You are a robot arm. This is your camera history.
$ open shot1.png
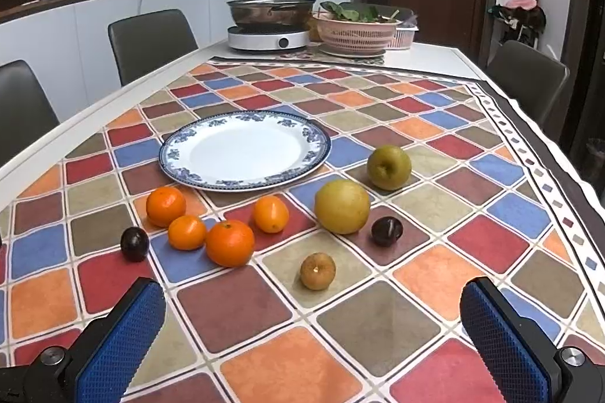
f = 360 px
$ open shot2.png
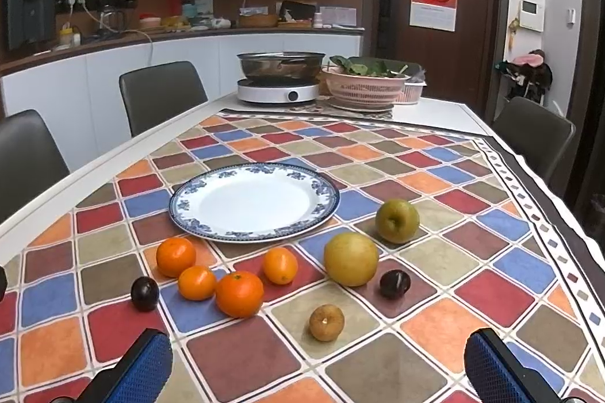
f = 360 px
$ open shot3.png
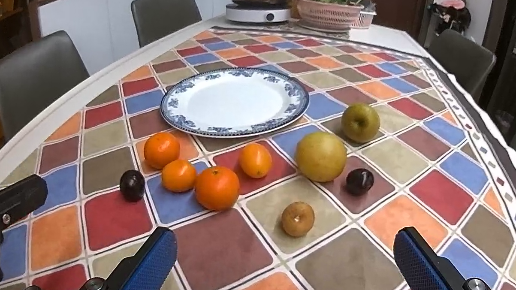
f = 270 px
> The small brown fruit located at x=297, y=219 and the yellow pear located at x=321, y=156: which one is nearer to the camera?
The small brown fruit
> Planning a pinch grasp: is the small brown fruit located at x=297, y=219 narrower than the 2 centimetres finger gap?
Nope
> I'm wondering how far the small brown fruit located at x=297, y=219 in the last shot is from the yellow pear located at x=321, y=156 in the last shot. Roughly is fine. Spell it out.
Seven centimetres
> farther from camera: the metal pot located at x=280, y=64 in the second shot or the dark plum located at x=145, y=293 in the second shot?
The metal pot
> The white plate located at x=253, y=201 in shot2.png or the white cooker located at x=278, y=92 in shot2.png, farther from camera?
The white cooker
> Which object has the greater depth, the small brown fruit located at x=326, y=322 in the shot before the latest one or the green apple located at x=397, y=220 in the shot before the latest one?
The green apple
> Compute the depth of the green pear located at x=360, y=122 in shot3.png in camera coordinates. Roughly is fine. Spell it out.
Thirty-one centimetres
